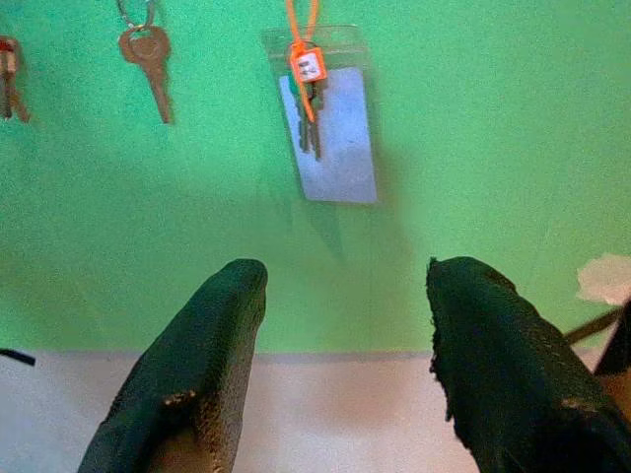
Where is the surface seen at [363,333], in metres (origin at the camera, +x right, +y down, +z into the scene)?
(0.039, 0.082, 0.327)

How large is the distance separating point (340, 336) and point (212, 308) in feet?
0.877

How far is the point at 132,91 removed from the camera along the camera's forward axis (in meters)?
0.233

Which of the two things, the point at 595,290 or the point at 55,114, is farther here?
the point at 595,290

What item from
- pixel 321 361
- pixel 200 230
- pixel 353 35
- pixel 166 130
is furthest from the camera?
pixel 321 361

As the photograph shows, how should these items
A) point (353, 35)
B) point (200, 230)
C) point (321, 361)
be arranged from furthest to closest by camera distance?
point (321, 361) > point (200, 230) > point (353, 35)

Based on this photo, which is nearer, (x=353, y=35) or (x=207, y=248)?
(x=353, y=35)

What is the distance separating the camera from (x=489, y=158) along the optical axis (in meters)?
0.241

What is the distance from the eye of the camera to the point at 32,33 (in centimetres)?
22.2

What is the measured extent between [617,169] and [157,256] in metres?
0.311

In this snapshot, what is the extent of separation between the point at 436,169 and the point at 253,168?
0.374ft

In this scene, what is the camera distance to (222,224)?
0.916 feet

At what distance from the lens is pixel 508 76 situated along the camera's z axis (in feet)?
0.711

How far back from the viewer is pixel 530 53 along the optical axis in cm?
21.0

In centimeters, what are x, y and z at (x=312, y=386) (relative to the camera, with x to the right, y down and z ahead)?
(-0.4, 14.3, 37.2)

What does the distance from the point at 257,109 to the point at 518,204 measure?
0.570 feet

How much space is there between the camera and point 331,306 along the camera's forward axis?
313 mm

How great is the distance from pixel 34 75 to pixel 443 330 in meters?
0.266

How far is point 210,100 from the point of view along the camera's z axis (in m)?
0.233

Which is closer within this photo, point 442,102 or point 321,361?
point 442,102

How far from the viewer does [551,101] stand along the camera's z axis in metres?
0.222

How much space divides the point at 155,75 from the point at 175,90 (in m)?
0.013

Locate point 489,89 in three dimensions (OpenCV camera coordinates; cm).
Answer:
(9.6, -7.9, 22.1)
